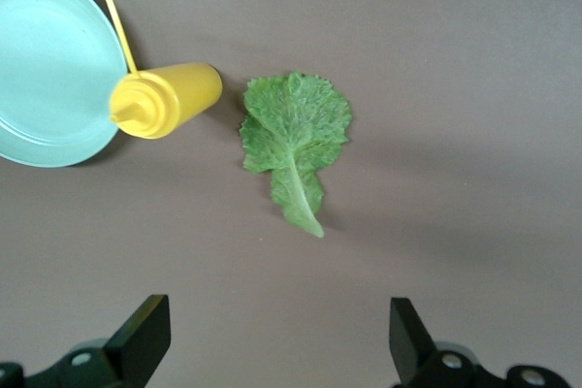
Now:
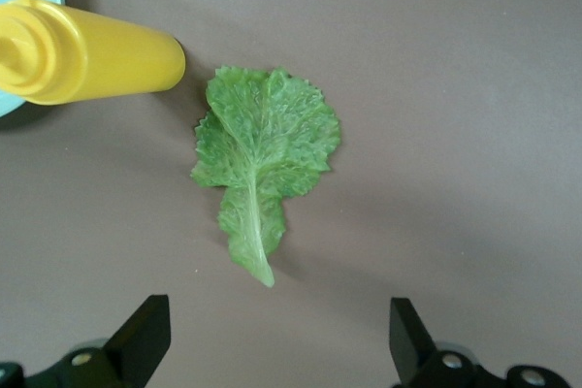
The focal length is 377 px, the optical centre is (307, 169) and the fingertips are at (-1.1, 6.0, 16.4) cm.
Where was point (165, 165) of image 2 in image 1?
[221, 163]
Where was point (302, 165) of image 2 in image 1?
[326, 141]
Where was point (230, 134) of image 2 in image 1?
[267, 129]
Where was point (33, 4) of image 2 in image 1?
[139, 75]
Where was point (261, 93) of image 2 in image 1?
[284, 93]
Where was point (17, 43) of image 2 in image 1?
[141, 104]
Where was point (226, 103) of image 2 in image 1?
[261, 107]
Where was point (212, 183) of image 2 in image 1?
[262, 169]
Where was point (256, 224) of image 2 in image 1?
[301, 193]
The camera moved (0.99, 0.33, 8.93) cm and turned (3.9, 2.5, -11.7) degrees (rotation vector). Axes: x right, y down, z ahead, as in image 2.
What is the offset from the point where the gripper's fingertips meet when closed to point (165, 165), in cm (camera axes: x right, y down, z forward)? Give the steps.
Same point in image 1: (221, 163)
Lens distortion: small
Without the rotation = (221, 163) rotated by (-3.9, -2.5, 11.7) degrees = (204, 169)
Disparity in x = 204 − 165 = 39 px
Pixels from centre = 204 − 307 = -103 px
Depth = (focal length × move right − pixels from centre × move ahead) ÷ disparity = (377 × 0.99 − (-103) × 8.93) ÷ 39 = (373.23 − (-919.79)) ÷ 39 = 1293.02 ÷ 39 = 33.2 cm
Right of the camera = (x − centre x) × depth ÷ focal length = (165 − 307) × 33.2 ÷ 377 = -12.5 cm
Down from the camera = (y − centre y) × depth ÷ focal length = (165 − 169) × 33.2 ÷ 377 = -0.4 cm
Offset = (right, down, depth) − fingertips = (-12.5, -0.4, 33.2) − (-1.1, 6.0, 16.4) = (-11.4, -6.4, 16.8) cm
Between the fingers? no
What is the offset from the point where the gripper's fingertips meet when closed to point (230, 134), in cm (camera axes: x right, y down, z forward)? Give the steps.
Same point in image 1: (267, 129)
Lens distortion: small
Without the rotation = (267, 129) rotated by (-3.9, -2.5, 11.7) degrees = (257, 146)
Disparity in x = 257 − 230 = 27 px
Pixels from centre = 257 − 307 = -50 px
Depth = (focal length × move right − pixels from centre × move ahead) ÷ disparity = (377 × 0.99 − (-50) × 8.93) ÷ 27 = (373.23 − (-446.5)) ÷ 27 = 819.73 ÷ 27 = 30.4 cm
Right of the camera = (x − centre x) × depth ÷ focal length = (230 − 307) × 30.4 ÷ 377 = -6.2 cm
Down from the camera = (y − centre y) × depth ÷ focal length = (134 − 169) × 30.4 ÷ 377 = -2.8 cm
Offset = (right, down, depth) − fingertips = (-6.2, -2.8, 30.4) − (-1.1, 6.0, 16.4) = (-5.1, -8.8, 14.0) cm
Between the fingers? no
